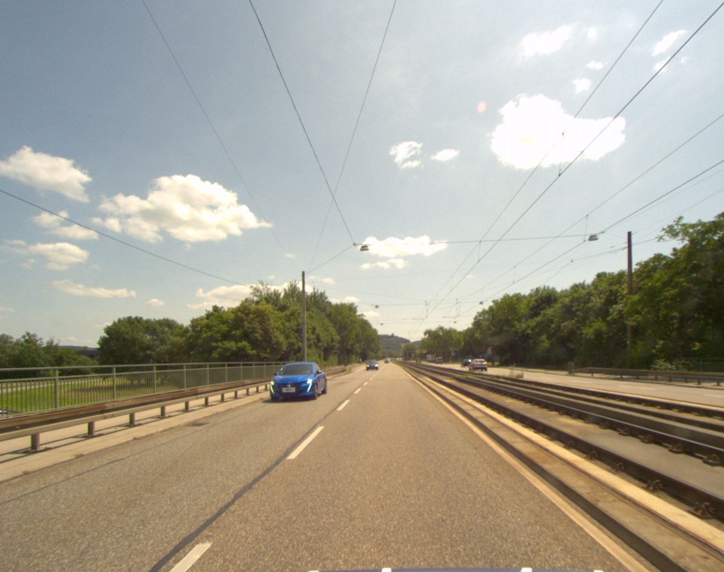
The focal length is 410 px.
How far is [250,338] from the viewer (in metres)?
41.7

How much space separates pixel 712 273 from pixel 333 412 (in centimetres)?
2640

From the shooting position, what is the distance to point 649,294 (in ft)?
96.5

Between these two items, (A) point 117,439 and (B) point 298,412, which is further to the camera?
(B) point 298,412

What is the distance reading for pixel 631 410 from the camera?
11.6 m

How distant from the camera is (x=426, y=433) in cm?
859

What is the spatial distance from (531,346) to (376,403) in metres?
62.1

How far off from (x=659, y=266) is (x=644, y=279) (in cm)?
120

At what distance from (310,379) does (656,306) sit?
25.8 m

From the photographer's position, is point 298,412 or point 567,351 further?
point 567,351

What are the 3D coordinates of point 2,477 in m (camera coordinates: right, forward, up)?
(-5.26, 6.00, -2.82)

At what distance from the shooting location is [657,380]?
2404 centimetres

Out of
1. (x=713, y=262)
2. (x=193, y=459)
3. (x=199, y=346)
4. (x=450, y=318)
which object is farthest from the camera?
(x=199, y=346)

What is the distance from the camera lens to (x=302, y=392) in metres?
14.9

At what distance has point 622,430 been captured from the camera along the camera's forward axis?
327 inches

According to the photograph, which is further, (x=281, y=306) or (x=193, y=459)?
(x=281, y=306)

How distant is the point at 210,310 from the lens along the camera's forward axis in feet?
171

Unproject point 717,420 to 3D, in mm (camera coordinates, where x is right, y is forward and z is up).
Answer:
(8116, 8565, -3013)

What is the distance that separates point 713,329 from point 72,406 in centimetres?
3817

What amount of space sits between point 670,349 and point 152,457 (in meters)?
37.4

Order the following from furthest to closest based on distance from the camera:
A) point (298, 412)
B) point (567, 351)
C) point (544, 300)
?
point (544, 300)
point (567, 351)
point (298, 412)

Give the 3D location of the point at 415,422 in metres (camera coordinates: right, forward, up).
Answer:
(1.38, 10.15, -3.52)

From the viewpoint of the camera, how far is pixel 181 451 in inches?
305
